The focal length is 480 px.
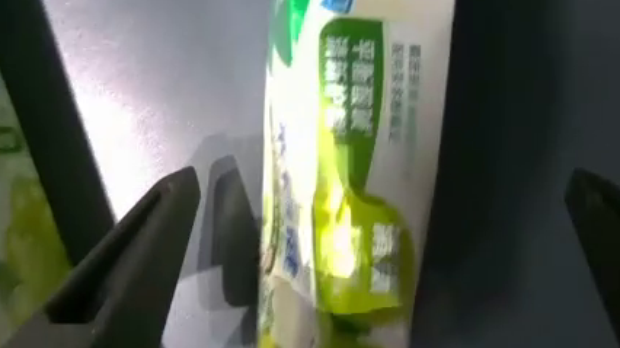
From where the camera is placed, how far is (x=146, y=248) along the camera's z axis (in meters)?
0.100

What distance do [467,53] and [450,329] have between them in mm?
103

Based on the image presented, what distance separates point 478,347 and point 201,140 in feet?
0.422

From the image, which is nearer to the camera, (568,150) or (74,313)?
(74,313)

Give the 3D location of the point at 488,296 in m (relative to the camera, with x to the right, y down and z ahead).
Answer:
(0.069, 0.047, 0.180)

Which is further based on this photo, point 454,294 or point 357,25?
point 454,294

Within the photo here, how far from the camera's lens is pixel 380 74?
0.349ft

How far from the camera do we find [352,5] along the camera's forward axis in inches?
4.11

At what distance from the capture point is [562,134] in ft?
0.591

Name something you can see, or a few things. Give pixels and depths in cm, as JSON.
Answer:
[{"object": "box", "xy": [345, 217], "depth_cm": 10.8}]

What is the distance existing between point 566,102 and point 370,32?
0.371ft

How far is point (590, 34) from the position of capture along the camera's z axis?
7.08 inches

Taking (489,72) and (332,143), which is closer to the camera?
(332,143)

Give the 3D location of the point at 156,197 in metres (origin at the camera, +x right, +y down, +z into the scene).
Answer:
(-0.035, 0.006, 0.114)

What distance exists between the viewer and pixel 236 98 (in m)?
0.159

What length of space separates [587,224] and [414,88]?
0.182 feet

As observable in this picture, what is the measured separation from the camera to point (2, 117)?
139mm

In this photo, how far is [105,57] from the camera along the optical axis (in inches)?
6.03
